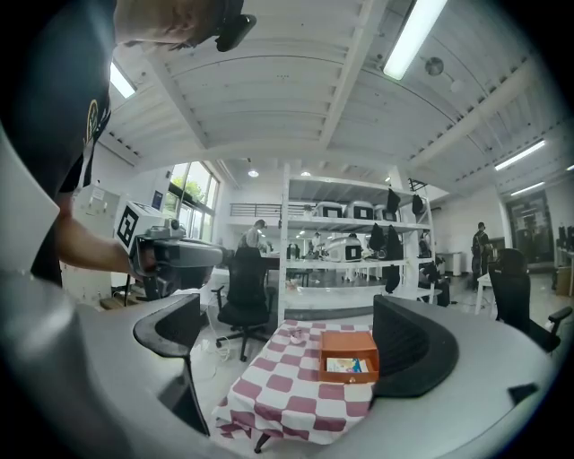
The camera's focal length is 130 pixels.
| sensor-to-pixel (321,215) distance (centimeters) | 138 |
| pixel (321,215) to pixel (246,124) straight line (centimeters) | 168 |
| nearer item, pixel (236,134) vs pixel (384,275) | pixel (236,134) |
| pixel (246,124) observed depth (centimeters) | 162 |
